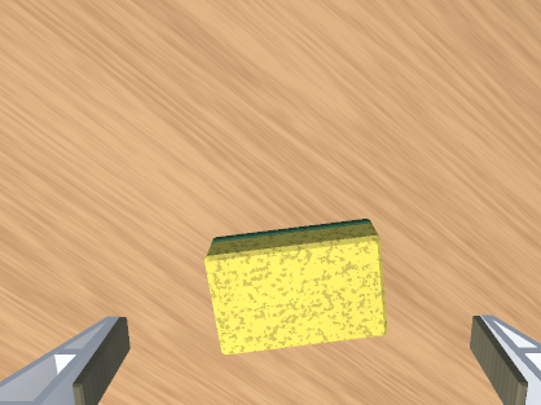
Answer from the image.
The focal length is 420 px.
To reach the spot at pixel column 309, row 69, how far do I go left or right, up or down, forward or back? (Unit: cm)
Right: 0.5 cm, then up: 6.6 cm, then forward: 11.3 cm.
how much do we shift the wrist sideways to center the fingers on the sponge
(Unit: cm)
Left: 0.1 cm.
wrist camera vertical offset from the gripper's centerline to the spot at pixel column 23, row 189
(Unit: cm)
Up: 0.6 cm.
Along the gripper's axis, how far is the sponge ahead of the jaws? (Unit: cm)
8.7 cm.
